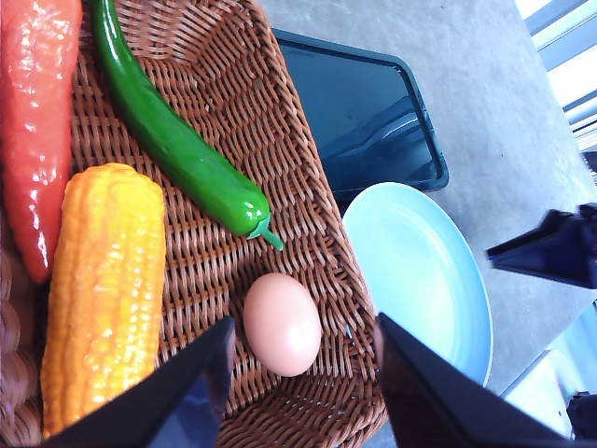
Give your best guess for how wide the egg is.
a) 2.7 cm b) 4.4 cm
b) 4.4 cm
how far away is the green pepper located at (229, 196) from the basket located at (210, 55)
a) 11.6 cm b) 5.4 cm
a) 11.6 cm
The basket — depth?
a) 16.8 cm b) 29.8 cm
b) 29.8 cm
